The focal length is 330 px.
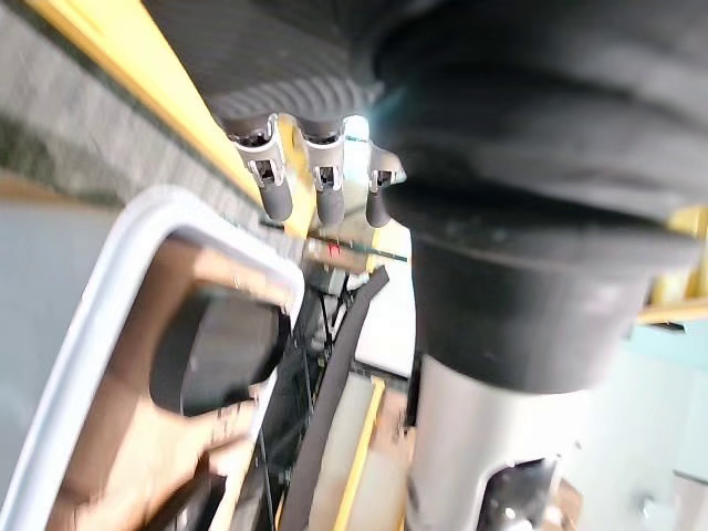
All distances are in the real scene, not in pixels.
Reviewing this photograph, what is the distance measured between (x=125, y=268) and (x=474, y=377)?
0.908ft

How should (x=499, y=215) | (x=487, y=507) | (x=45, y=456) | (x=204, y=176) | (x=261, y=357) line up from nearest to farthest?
(x=499, y=215)
(x=487, y=507)
(x=45, y=456)
(x=261, y=357)
(x=204, y=176)

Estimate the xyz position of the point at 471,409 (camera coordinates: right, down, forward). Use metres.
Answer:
(0.026, 0.032, 0.079)

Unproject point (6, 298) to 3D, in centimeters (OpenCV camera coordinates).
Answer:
(-29.7, 1.7, 27.2)

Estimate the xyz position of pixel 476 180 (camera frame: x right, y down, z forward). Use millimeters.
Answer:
(21, -18, 63)

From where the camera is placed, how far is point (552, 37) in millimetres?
48

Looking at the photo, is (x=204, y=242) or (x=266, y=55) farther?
(x=204, y=242)

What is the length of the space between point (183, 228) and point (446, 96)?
299 mm

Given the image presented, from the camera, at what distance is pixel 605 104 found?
0.050 meters

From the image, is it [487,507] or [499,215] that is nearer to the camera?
[499,215]

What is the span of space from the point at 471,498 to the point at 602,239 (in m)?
0.072

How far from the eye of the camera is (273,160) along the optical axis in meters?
0.138

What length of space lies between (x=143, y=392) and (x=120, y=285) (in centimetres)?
10.2

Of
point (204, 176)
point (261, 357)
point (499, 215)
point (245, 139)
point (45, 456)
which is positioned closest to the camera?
point (499, 215)

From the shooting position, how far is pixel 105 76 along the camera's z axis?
2.230 ft

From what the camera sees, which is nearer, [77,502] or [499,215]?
[499,215]

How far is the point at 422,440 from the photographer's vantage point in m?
0.095

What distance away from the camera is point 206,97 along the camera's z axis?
0.085m

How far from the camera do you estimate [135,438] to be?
30.2 centimetres

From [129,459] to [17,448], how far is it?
88 millimetres

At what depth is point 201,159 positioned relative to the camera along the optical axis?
0.980 meters

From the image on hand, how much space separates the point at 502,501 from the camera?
8.6cm
